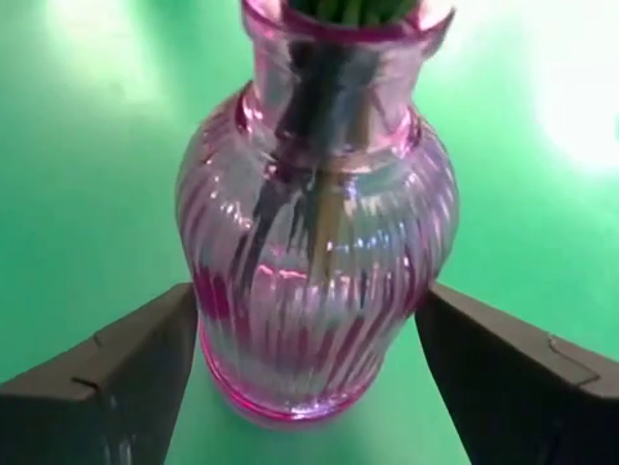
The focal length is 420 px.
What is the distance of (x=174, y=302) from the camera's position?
0.085 meters

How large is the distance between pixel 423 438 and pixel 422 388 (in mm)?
17

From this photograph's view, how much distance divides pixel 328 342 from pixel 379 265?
2.2cm

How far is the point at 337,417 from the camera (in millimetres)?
147

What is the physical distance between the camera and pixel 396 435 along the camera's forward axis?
14.4cm

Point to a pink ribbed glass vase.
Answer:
(311, 246)

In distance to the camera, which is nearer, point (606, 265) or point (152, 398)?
point (152, 398)

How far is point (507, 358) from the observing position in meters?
0.079

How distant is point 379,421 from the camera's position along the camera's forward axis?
0.147 meters

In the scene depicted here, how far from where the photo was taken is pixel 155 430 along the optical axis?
0.073m

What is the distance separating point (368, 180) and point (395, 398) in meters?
0.102

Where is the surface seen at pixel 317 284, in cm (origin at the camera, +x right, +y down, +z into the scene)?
(0.1, 1.0, 8.2)

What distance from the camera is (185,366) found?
8.8 cm

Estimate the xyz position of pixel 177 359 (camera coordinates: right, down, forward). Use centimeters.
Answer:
(-2.7, 2.6, 8.2)

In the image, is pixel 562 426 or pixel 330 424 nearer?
pixel 562 426

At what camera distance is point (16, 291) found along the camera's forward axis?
0.162 meters

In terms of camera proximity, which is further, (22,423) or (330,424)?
(330,424)

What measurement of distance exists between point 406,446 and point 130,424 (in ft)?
0.357
